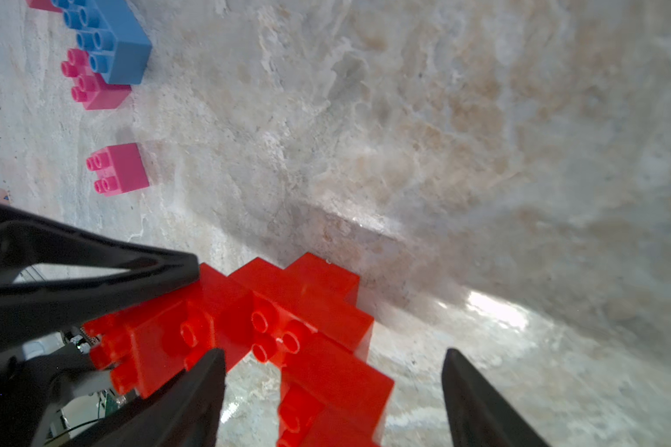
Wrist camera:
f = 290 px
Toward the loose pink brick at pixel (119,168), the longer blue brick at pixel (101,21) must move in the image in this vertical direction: down.
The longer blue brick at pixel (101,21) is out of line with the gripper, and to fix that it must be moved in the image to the right.
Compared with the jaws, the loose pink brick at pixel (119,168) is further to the left in the image.
